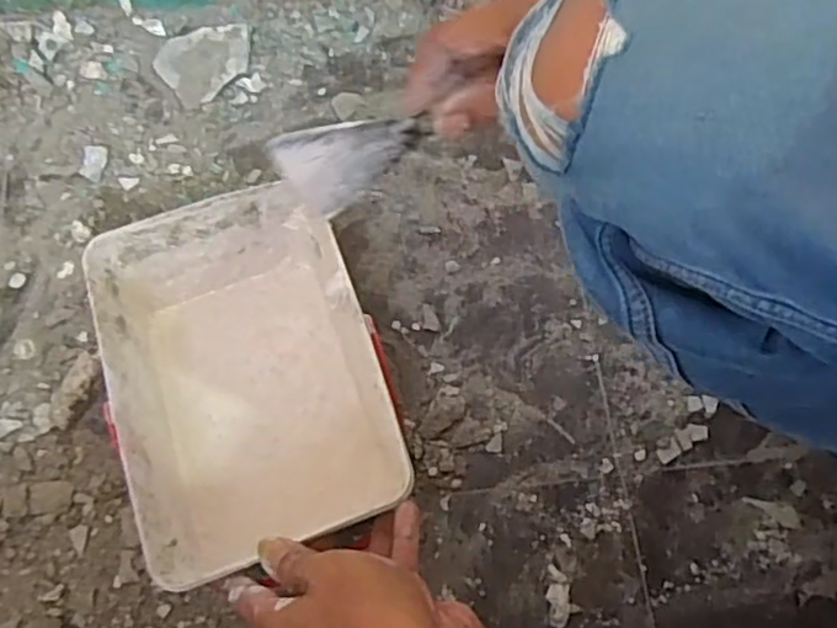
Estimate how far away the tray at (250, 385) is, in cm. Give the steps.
Edges: (160, 213), (253, 565)
Real size ≈ 25.9 cm
Size in the image = √((253 - 160)² + (565 - 213)²) = 364 px
Focal length ≈ 760 px
Distance = focal length · real size / size in the image = 760 · 25.9 / 364 = 54.1 cm
